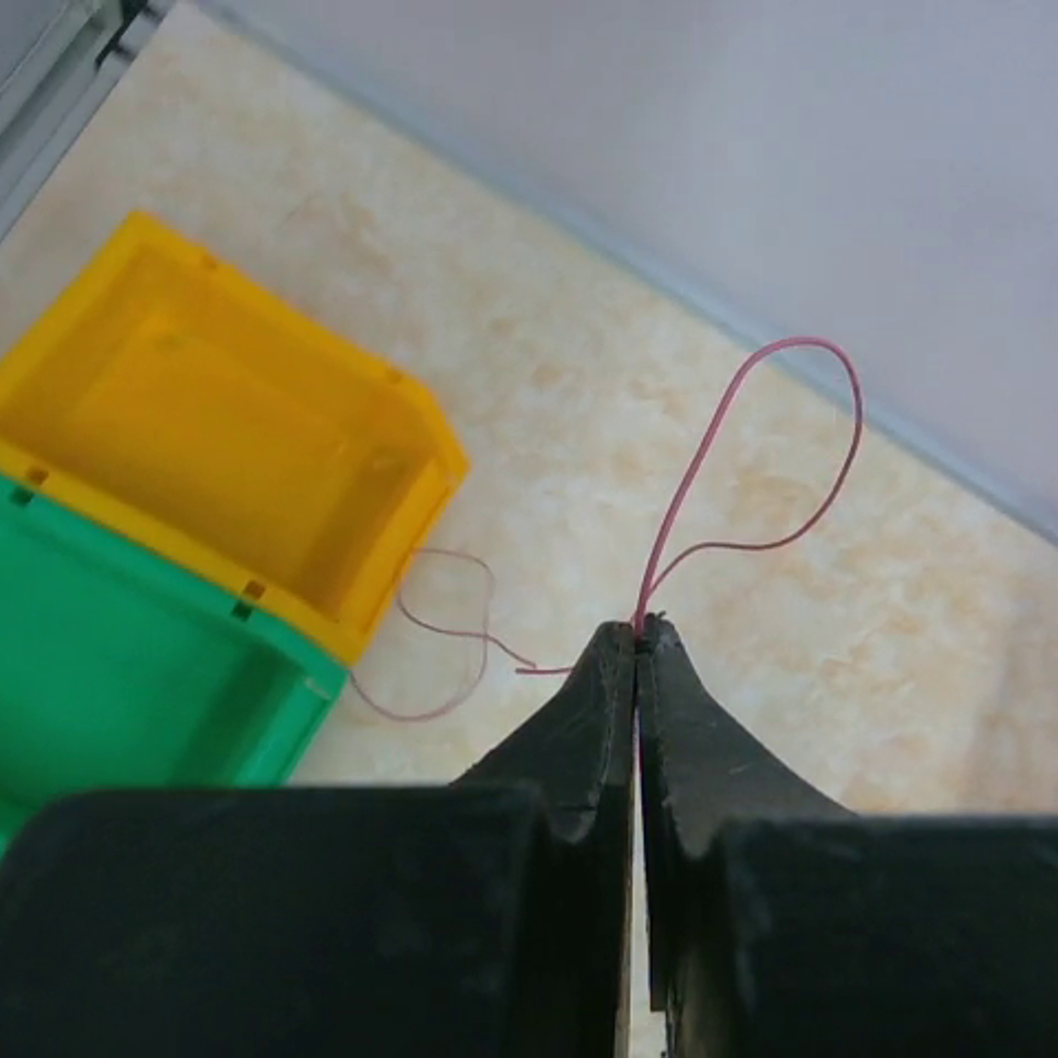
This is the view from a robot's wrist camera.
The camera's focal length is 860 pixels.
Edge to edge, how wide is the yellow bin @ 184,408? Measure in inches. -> I'd put it at 4.7 in.
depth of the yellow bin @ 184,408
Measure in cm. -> About 42.0 cm.
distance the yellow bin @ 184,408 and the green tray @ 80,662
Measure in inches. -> 5.0 in or so.
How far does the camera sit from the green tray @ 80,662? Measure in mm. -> Looks like 387 mm.
